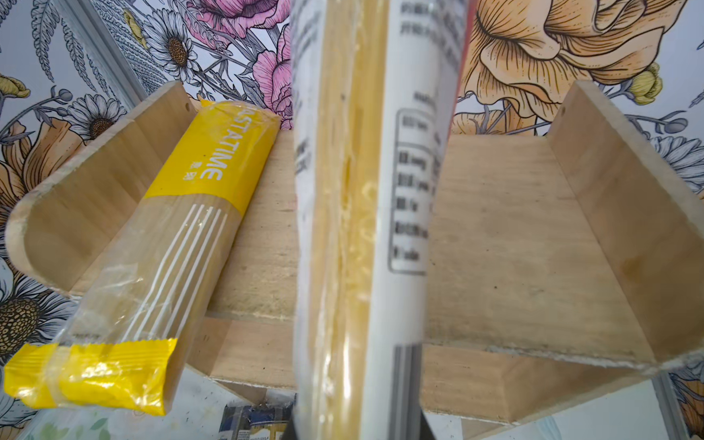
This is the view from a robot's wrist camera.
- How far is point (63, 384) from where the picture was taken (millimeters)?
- 128 millimeters
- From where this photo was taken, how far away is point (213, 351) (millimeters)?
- 360 millimeters
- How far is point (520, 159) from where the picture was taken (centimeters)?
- 24.5 centimeters
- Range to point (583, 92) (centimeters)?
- 21.5 centimeters
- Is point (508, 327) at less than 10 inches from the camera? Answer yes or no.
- Yes
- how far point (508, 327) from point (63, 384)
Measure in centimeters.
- 23.1 centimeters
